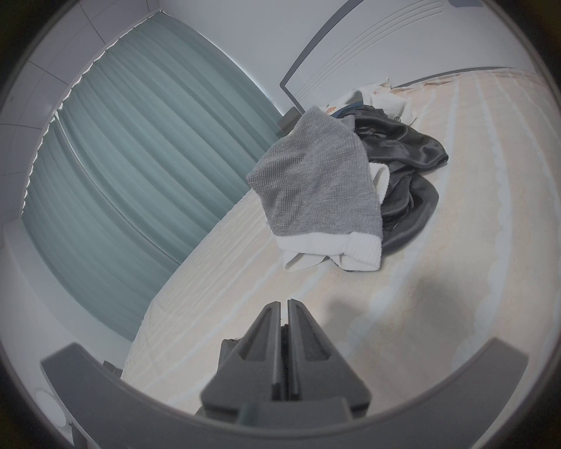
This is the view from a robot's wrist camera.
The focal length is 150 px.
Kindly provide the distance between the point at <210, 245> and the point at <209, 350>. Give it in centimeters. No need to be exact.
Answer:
53 centimetres
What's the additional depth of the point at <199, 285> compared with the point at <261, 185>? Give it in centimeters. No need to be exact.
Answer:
20 centimetres
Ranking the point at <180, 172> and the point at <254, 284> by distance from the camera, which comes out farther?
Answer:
the point at <180, 172>
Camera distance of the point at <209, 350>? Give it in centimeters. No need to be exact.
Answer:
18 centimetres
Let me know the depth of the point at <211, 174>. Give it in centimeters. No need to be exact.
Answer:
121 centimetres
